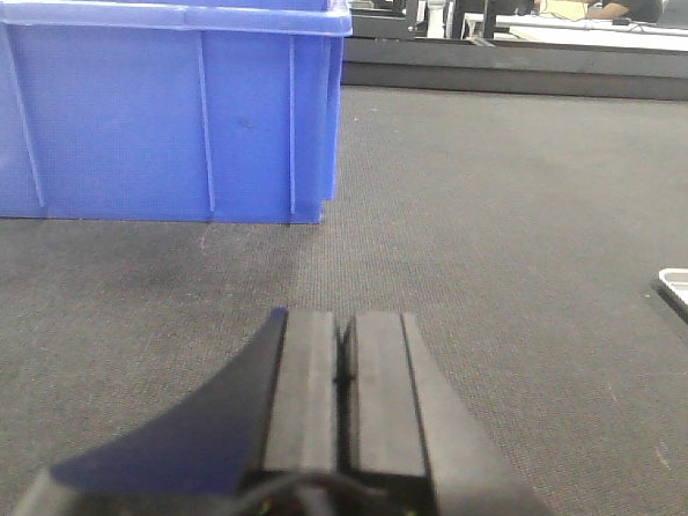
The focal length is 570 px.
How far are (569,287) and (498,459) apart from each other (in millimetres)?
369

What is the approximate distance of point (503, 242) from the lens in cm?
48.3

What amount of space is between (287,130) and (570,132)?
52.6 centimetres

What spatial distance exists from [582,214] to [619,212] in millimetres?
42

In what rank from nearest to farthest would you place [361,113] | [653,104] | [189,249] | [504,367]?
[504,367]
[189,249]
[361,113]
[653,104]

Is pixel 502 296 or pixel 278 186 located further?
pixel 278 186

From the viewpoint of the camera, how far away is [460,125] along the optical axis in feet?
2.685

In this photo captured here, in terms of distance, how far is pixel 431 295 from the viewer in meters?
0.397

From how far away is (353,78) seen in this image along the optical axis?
40.03 inches

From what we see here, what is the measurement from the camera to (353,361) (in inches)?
3.83

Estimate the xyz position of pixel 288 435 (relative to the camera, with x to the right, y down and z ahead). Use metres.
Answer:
(-0.007, 0.023, 0.076)

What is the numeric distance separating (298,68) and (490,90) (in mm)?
703

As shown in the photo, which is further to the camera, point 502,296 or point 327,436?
point 502,296

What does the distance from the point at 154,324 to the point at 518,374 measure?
0.214 metres

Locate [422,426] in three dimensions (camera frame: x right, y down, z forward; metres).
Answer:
(0.012, 0.025, 0.087)

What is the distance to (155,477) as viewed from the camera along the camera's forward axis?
0.244 feet

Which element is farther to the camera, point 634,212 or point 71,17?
point 634,212

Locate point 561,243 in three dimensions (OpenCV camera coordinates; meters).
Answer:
(0.183, -0.013, 0.488)

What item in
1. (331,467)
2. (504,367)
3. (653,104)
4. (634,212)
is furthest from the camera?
(653,104)

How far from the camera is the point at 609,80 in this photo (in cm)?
102.9

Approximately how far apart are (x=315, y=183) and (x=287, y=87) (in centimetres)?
8.3

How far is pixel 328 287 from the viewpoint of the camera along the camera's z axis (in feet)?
1.302

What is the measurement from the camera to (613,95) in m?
1.037
